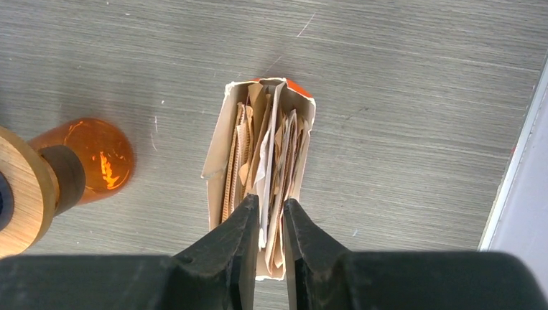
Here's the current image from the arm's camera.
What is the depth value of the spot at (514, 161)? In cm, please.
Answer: Approximately 32.6 cm.
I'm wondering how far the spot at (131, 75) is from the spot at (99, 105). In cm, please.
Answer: Approximately 4.9 cm.
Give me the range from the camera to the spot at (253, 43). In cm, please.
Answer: Approximately 31.4 cm.
